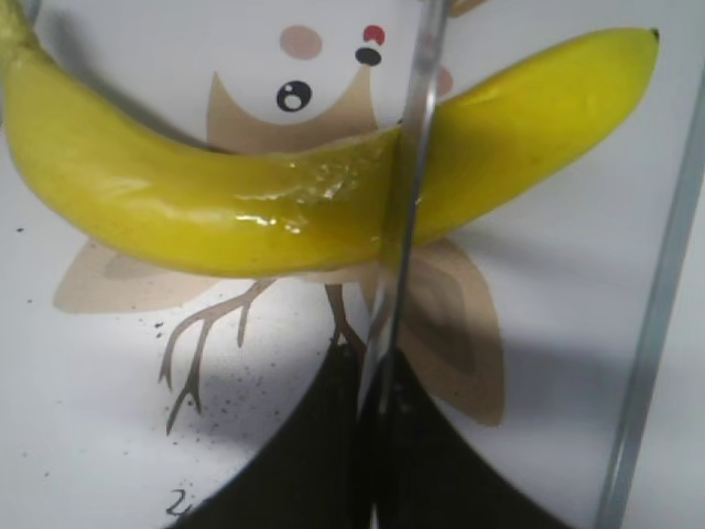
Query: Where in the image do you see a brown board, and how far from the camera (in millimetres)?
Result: no brown board in this image
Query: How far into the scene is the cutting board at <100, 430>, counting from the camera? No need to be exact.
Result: 149 millimeters
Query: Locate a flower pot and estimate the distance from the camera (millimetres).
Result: not in view
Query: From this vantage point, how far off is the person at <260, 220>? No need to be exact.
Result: person not visible
